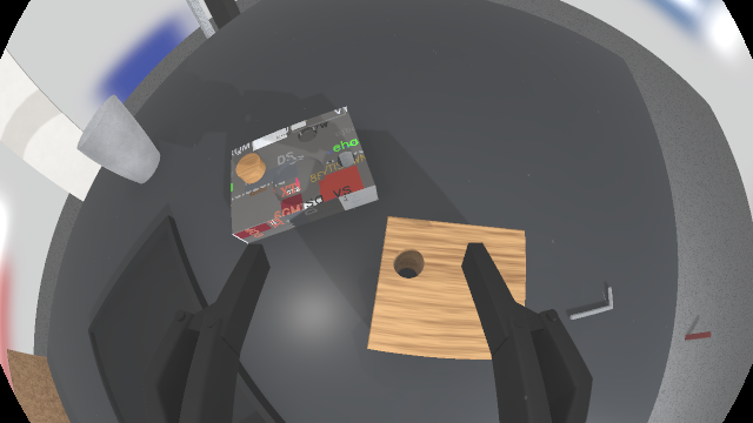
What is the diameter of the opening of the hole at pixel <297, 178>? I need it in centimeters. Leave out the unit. 4.8
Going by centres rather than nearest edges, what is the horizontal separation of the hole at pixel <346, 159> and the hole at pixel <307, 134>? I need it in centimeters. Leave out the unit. 5.2
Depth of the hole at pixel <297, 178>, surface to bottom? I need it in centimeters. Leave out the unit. 0.5
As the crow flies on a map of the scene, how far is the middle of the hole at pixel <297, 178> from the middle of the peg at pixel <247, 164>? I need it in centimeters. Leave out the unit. 5.0
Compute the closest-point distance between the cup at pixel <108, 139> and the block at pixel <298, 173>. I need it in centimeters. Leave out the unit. 18.1
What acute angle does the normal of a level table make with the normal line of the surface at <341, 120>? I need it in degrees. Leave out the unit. 0
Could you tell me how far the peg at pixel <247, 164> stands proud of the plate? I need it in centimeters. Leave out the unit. 1.1
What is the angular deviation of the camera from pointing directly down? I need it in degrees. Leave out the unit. 24
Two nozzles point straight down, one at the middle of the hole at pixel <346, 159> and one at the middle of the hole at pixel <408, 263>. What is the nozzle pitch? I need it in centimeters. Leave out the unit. 10.5
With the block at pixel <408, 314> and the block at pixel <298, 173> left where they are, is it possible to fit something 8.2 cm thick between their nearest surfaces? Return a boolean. False
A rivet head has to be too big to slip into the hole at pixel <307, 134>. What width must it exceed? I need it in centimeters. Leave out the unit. 1.9
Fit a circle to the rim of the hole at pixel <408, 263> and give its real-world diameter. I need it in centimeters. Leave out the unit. 1.7
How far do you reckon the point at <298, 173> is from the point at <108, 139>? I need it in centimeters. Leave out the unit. 27.7
